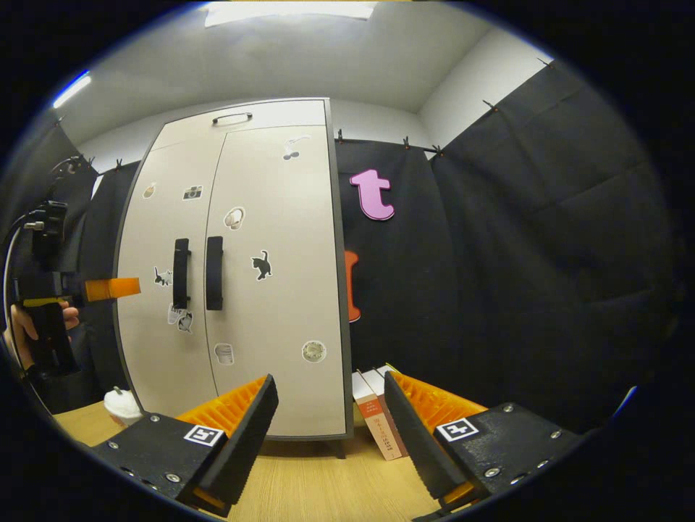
> Is the spot at pixel (x=152, y=238) more than 20 cm from where the picture was taken?
Yes
> What is the depth value of the spot at pixel (x=436, y=203)? Use cm. Digits only.
108.3
> Looking at this photo, what's the depth of the spot at pixel (x=448, y=323)? Use cm. Digits only.
95.7
> How far do you reckon the spot at pixel (x=218, y=201) is from the spot at pixel (x=436, y=203)? Use cm. Digits only.
99.3
> please estimate depth for the spot at pixel (x=497, y=175)
Use cm. Digits only.
77.5
> From the camera, how far is the spot at pixel (x=384, y=164)? Use cm. Digits only.
111.5
